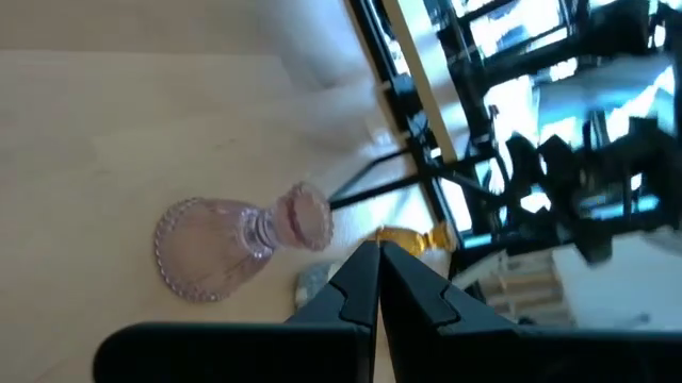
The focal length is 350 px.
From this vantage point, how far off is the point at (x=54, y=257)? Tell me briefly.
Answer:
About 6.2 inches from the camera.
What's the range from the camera to the point at (x=630, y=272)? Tell me briefly.
Answer:
Maybe 93.3 inches.
Which of the point at (x=524, y=51) and the point at (x=501, y=281) is at the greater distance from the camera? Answer in a sentence.
Answer:
The point at (x=501, y=281) is the more distant one.
Looking at this photo, is the point at (x=627, y=301) farther from the camera than the point at (x=538, y=177)?
Answer:
yes
